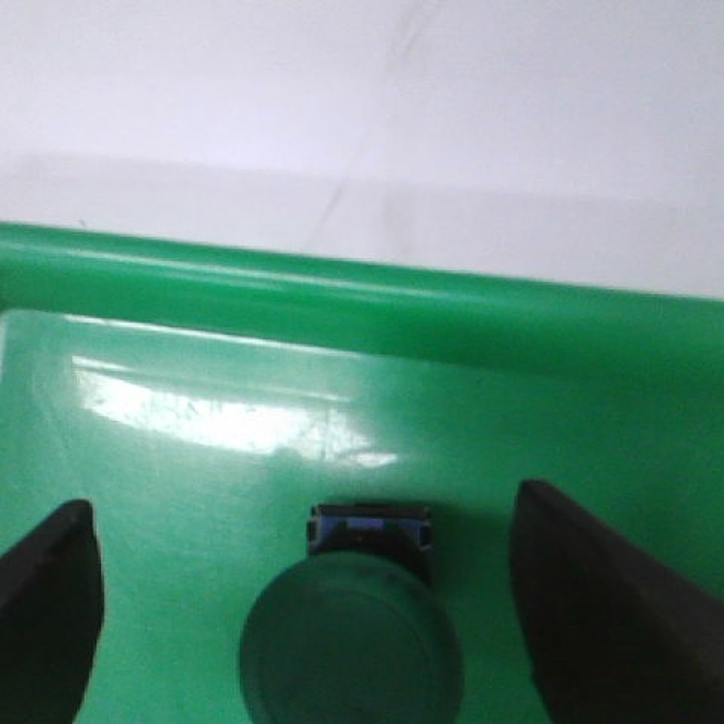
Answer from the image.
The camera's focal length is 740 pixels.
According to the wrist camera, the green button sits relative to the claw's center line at 2.0 cm down.
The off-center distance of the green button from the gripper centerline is 0.6 cm to the right.
